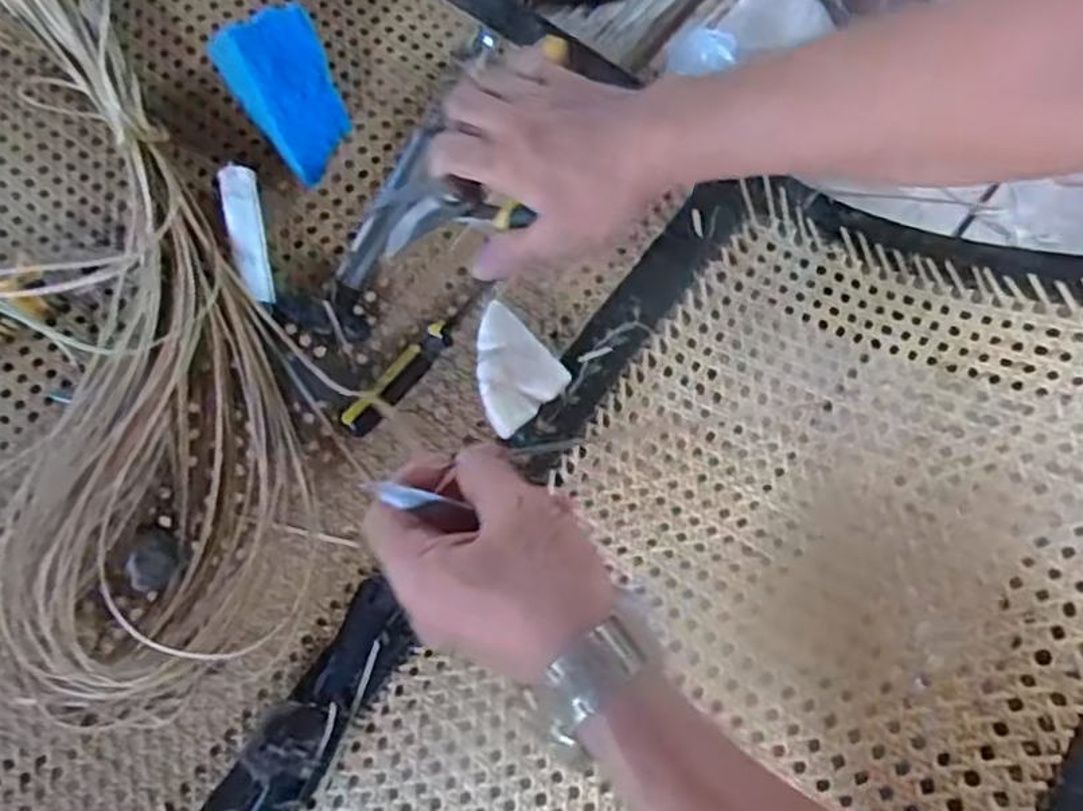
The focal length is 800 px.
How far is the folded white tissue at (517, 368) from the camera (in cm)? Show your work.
Edges: (487, 304), (563, 392)
Real span ≈ 7.4 cm
Span in the image = √((563 - 487)² + (392 - 304)²) = 116 px
Depth = focal length · real span / span in the image = 800 · 7.4 / 116 = 51.0 cm
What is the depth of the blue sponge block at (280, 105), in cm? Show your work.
Edges: (223, 26), (320, 180)
Real span ≈ 12.0 cm
Span in the image = √((320 - 223)² + (180 - 26)²) = 182 px
Depth = focal length · real span / span in the image = 800 · 12.0 / 182 = 52.7 cm
